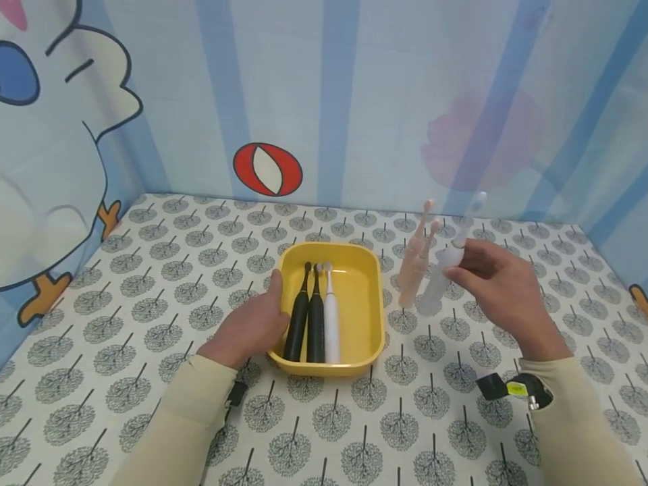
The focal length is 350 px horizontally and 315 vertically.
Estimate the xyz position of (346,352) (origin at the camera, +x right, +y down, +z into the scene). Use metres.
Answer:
(0.033, 0.176, 0.504)

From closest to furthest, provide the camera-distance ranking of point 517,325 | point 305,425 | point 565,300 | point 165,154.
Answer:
point 517,325 → point 305,425 → point 565,300 → point 165,154

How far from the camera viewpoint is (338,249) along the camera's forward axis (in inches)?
24.92

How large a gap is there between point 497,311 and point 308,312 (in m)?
0.29

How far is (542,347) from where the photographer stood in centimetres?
33.7

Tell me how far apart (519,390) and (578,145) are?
1.820 feet

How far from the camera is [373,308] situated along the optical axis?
0.57 meters

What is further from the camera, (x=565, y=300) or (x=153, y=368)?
(x=565, y=300)

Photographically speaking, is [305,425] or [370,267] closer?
[305,425]

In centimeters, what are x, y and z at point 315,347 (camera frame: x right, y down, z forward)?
(-1.0, 16.5, 50.5)

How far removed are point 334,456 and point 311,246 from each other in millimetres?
344

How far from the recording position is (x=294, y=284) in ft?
2.00

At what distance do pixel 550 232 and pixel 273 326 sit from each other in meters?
0.68

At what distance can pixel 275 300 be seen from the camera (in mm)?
480

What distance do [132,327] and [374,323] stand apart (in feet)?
1.18

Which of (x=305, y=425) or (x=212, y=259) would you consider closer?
(x=305, y=425)

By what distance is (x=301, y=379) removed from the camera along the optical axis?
489mm

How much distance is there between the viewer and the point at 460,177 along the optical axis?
2.331 ft

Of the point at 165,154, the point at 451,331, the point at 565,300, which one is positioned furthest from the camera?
the point at 165,154

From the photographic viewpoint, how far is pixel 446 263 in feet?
1.32

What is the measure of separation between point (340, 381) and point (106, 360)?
31.9cm

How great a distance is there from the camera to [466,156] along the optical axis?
67.3 cm

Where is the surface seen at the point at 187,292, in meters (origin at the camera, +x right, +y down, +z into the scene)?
(-0.219, 0.089, 0.596)
